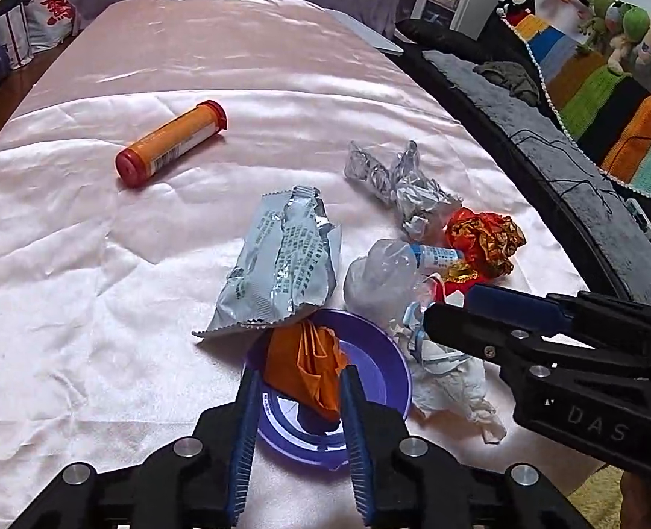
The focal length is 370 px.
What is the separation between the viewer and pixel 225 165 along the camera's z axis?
26.6 cm

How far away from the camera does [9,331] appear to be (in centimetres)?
14.4

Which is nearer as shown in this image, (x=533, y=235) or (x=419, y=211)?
(x=419, y=211)

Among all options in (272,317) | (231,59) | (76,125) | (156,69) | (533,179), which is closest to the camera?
(272,317)

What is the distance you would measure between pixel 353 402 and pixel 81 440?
4.95 inches

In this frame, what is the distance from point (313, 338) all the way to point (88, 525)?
0.11 metres

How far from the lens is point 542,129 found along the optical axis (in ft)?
3.66

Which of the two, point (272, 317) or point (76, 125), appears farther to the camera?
point (76, 125)

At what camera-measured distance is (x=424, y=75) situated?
1.33 metres

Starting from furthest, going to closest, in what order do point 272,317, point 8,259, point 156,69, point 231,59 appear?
point 231,59, point 156,69, point 8,259, point 272,317

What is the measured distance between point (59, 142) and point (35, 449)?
0.25 meters

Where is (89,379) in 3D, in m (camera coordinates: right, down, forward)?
(-0.112, 0.054, 0.145)

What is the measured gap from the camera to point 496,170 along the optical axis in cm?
36.8

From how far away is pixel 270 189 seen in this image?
0.26 meters

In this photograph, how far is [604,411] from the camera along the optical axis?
73mm

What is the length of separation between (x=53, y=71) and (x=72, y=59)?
0.04 m

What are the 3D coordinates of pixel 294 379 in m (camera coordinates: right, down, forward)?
(-0.012, 0.045, 0.141)

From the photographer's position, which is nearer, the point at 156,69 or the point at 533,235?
the point at 533,235

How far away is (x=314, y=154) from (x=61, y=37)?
7.256ft

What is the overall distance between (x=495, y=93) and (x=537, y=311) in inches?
53.99

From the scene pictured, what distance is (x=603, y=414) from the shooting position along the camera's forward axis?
0.07 m

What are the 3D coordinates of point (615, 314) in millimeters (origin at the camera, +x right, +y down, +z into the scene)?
(138, 21, 136)

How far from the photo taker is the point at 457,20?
1.56 metres
